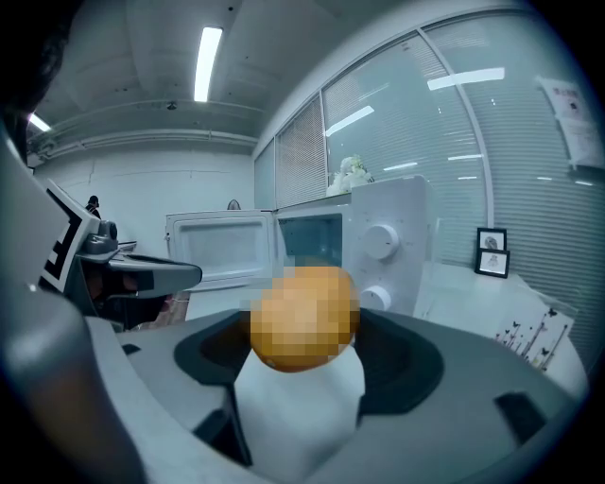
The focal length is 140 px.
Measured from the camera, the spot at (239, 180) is 111.1 inches away.
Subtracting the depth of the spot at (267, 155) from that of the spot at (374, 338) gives -86.0 inches.
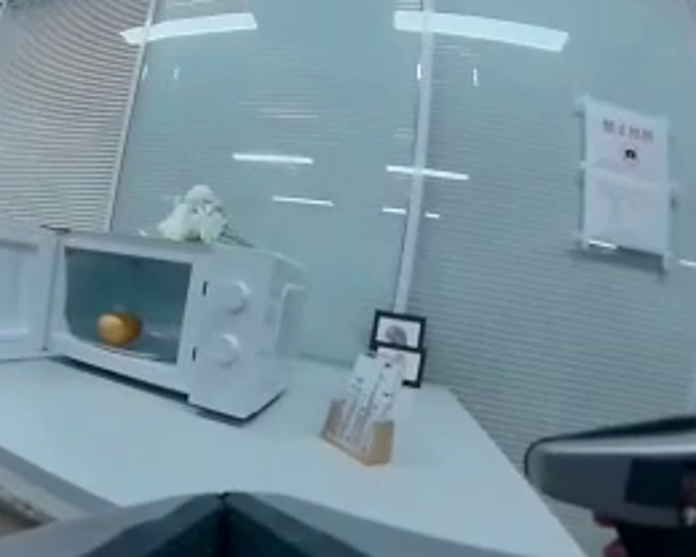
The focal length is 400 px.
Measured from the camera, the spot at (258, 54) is 53.5 inches away.
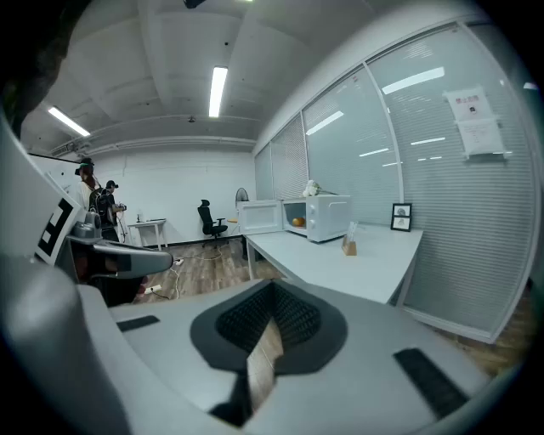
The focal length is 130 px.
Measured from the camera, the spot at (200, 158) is 122.2 inches away.
